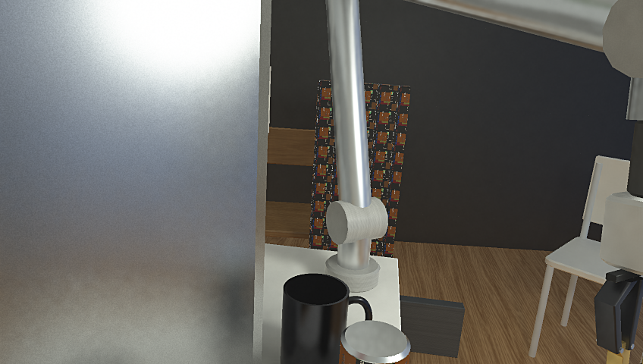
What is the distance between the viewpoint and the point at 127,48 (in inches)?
14.31

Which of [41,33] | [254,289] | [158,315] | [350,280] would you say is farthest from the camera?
[350,280]

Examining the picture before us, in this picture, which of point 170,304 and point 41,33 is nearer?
point 41,33

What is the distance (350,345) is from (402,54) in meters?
2.607

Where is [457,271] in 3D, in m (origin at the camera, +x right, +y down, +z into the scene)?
(0.825, 0.545, 2.749)

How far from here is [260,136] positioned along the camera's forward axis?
0.482 meters

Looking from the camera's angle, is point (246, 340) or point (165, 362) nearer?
point (165, 362)

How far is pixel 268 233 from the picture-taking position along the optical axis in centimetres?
198.4

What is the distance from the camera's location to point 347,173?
78.1 centimetres

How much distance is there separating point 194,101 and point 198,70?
0.092 ft

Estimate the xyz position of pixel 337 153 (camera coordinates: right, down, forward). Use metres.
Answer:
(0.029, -0.050, 0.794)

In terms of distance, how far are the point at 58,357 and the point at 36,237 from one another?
11.0 centimetres

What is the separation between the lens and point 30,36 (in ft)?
1.038

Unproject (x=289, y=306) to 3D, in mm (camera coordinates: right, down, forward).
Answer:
(-40, 153, 558)

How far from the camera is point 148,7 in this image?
368 millimetres

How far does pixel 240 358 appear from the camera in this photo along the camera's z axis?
532mm

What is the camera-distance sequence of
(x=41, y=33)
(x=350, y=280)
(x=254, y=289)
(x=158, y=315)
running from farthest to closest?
(x=350, y=280)
(x=254, y=289)
(x=158, y=315)
(x=41, y=33)

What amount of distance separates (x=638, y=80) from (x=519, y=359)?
6.207ft

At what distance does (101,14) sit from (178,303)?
27.2cm

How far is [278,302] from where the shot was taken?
751mm

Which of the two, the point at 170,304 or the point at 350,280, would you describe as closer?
the point at 170,304

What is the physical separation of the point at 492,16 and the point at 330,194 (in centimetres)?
124.2

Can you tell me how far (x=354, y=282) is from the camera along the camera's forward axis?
787mm
